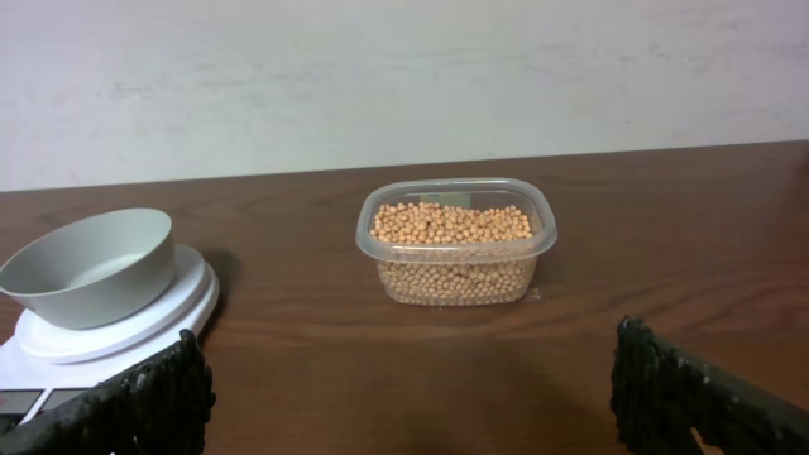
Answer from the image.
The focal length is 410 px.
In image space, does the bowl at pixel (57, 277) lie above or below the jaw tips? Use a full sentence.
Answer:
In the 2D image, the bowl at pixel (57, 277) is above the jaw tips.
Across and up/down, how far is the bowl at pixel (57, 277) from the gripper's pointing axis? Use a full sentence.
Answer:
Aligning the claw with the bowl at pixel (57, 277) in gripper coordinates takes 11.5 in to the left and 4.4 in down.
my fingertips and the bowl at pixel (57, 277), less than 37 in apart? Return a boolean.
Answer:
True
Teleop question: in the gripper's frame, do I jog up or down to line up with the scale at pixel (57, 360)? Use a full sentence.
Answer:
In the end effector's frame, pointing straight at the scale at pixel (57, 360) requires the gripper to move down.
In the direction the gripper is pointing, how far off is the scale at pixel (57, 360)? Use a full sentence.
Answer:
To be level with the scale at pixel (57, 360), the gripper must still advance 6.1 in.
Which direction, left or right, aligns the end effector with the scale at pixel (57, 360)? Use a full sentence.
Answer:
For alignment with the scale at pixel (57, 360), the direction of travel is left.
